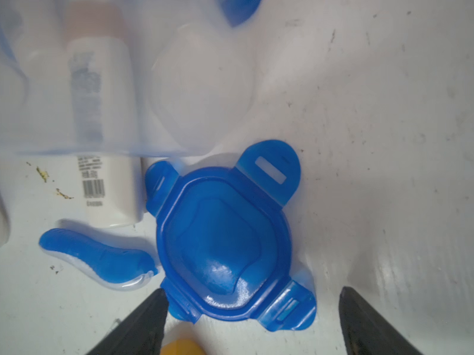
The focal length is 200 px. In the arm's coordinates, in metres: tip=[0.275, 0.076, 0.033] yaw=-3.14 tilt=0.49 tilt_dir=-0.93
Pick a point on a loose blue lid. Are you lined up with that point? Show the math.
Loose blue lid: at (221, 240)
Going straight down, the gripper lands at: (253, 282)
Offset right in the image: about -0.018 m
Offset up in the image: about 0.020 m
Image right, in the arm's axes = (cos(yaw), sin(yaw)) = (cos(-3.14), sin(-3.14)) = (-1.000, -0.002)
Image up, in the arm's axes = (-sin(yaw), cos(yaw)) = (0.002, -1.000)
Move = offset right * image right + offset up * image up = -0.018 * (-1.000, -0.002) + 0.020 * (0.002, -1.000) = (0.018, -0.020) m
New position = tip + move = (0.275, 0.076) + (0.018, -0.020) = (0.293, 0.056) m
Length of the move = sqrt(0.018^2 + (-0.020)^2) = 0.027 m
Lined up (within 0.02 m)? 0.027 >= 0.02, so no
